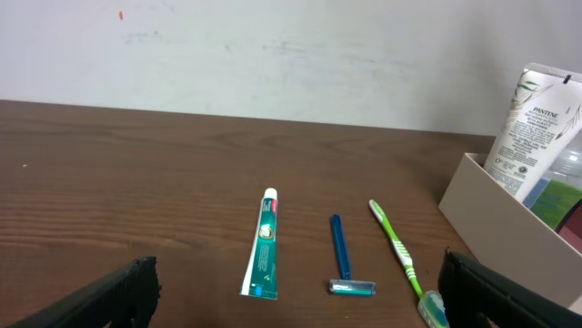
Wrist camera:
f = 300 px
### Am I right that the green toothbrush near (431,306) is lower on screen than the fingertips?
yes

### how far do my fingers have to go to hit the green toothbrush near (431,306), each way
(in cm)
right: 12.5, then down: 15.9, then forward: 11.1

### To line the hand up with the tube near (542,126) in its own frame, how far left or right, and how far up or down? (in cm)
right: 25.4, then down: 2.4

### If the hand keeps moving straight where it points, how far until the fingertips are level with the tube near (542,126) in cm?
21.5

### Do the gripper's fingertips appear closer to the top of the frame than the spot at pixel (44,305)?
yes

